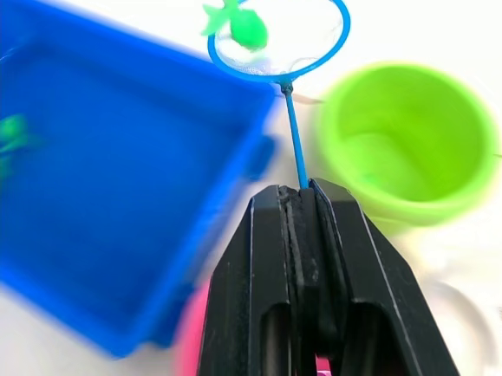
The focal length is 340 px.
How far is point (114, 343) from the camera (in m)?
0.163
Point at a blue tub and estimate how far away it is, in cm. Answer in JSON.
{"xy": [147, 144], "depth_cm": 28.0}
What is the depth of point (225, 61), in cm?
18.9
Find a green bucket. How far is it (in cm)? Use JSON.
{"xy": [407, 138], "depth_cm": 26.4}
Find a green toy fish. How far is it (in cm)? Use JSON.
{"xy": [249, 31], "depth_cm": 19.7}
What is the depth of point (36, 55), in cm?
32.7
